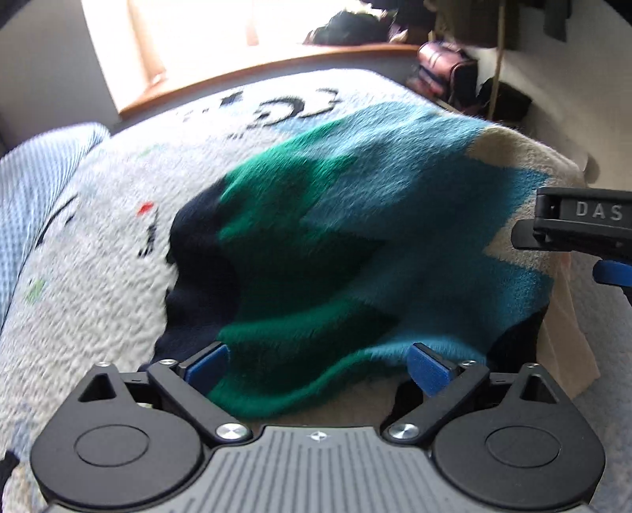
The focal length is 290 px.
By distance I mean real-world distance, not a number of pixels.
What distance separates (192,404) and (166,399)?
1.2cm

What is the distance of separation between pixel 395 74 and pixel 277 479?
1.476 m

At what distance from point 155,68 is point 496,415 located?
2099mm

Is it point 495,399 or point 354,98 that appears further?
point 354,98

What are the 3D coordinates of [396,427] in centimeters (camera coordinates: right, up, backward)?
(1.8, -3.7, -6.0)

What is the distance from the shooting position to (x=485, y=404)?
0.257 ft

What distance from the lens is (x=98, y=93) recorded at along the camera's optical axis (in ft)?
2.863

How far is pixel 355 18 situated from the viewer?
3.416ft

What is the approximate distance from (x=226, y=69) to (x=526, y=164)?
1268 millimetres

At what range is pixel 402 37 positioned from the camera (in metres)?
1.069

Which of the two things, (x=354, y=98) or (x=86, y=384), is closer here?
(x=86, y=384)

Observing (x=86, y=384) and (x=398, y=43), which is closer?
(x=86, y=384)

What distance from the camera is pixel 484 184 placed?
18.0cm

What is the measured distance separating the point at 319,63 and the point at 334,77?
1.930 feet

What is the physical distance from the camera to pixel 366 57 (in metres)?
1.044

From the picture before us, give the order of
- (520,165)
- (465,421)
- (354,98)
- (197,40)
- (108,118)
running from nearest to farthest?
(465,421) → (520,165) → (354,98) → (108,118) → (197,40)

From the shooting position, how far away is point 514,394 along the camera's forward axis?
66 millimetres

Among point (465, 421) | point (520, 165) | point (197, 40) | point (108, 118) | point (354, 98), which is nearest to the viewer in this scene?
point (465, 421)

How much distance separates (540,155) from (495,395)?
7.58 inches

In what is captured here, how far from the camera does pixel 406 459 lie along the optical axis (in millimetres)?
49

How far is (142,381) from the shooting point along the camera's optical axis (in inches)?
3.06

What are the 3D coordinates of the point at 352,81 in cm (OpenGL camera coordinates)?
(7.4, 43.7, -58.4)

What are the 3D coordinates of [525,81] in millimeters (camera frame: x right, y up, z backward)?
(788, 719, -748)
